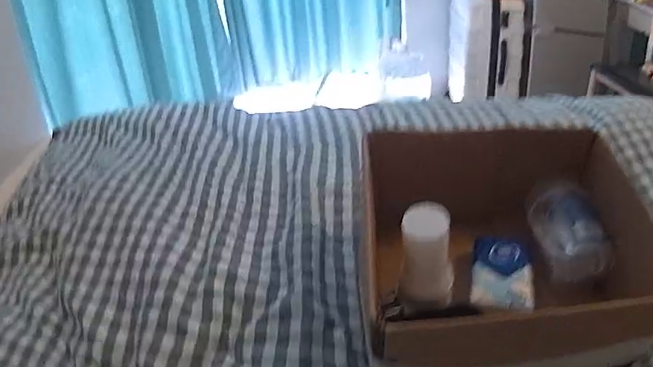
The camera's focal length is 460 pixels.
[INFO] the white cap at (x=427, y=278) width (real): 3 cm
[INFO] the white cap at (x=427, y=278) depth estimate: 32 cm
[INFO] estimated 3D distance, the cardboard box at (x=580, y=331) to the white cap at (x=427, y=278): 12 cm
